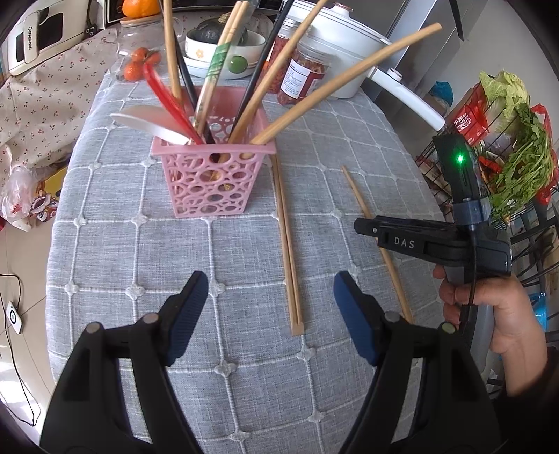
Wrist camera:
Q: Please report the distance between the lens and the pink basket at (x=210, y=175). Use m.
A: 0.147
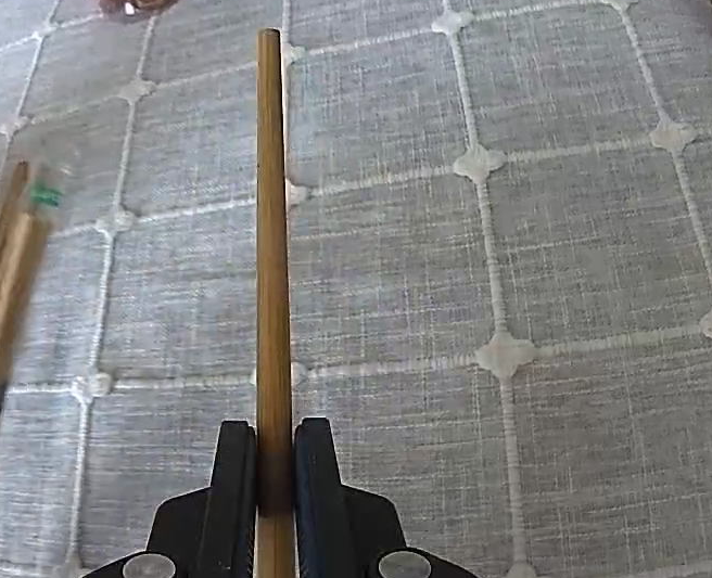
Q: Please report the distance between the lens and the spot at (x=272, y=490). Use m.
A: 0.108
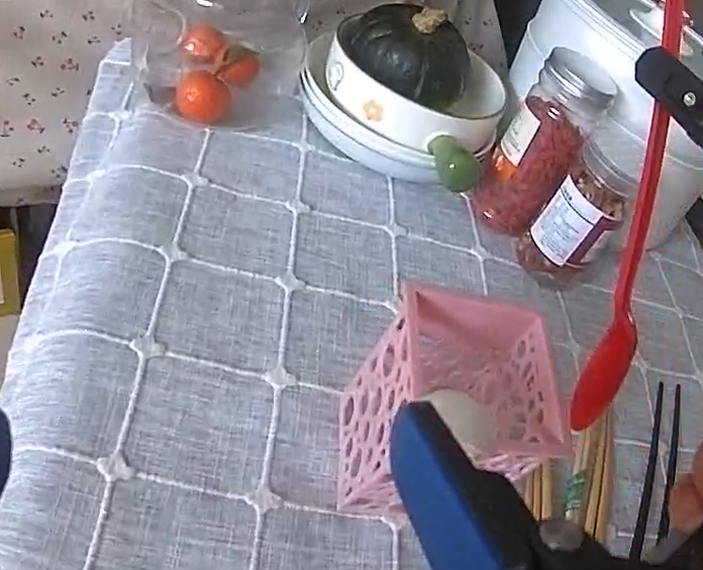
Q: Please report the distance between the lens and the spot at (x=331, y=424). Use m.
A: 0.324
